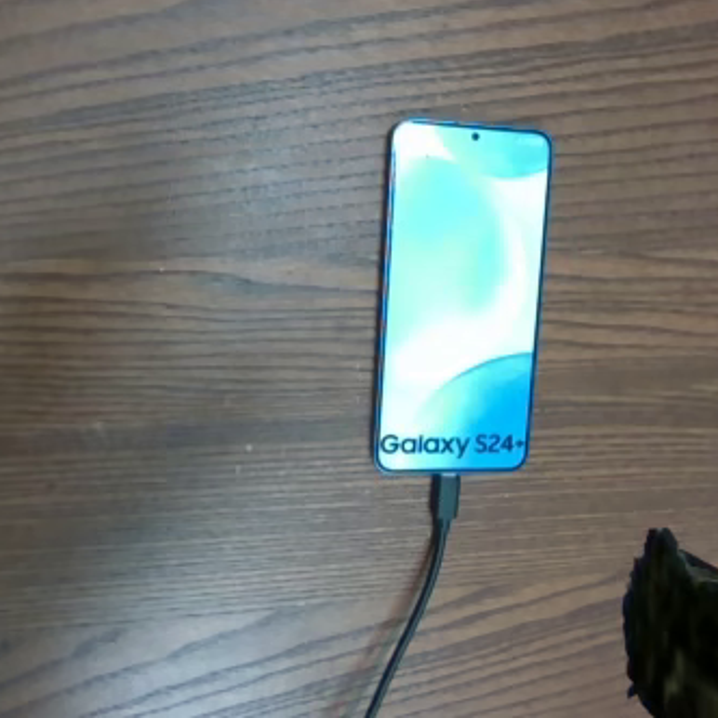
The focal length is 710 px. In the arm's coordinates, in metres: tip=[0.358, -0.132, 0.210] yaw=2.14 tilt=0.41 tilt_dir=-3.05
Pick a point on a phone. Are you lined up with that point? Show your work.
Phone: pixel (470, 167)
Going straight down, the gripper lands at: (205, 360)
Gap right in the picture ≈ 0.116 m
Gap up in the picture ≈ 0.086 m
Picture right, in the arm's axes = (cos(yaw), sin(yaw)) = (cos(2.14), sin(2.14)) = (-0.539, 0.842)
Picture up, in the arm's axes = (-sin(yaw), cos(yaw)) = (-0.842, -0.539)
Move = gap right · picture right + gap up · picture up = 0.116 · (-0.539, 0.842) + 0.086 · (-0.842, -0.539) = (-0.135, 0.051) m
Goal = tip + move = (0.358, -0.132) + (-0.135, 0.051) = (0.223, -0.081) m
Distance to move = √((-0.135)² + 0.051²) = 0.144 m
Lined up (within 0.02 m)? 0.144 ≥ 0.02, so no
